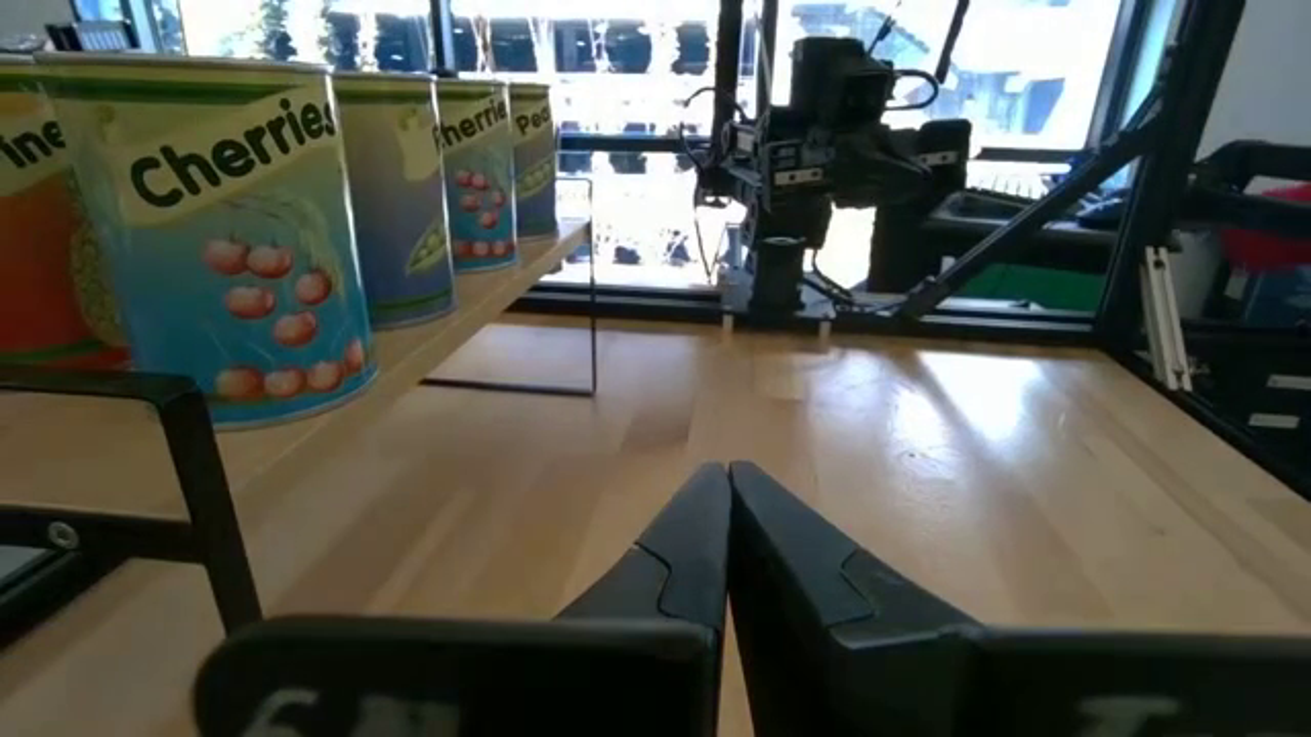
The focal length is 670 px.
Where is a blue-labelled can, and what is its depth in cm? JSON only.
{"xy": [476, 129], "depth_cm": 34.1}
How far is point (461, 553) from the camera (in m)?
0.376
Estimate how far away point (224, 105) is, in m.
0.162
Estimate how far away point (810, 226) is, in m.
0.711
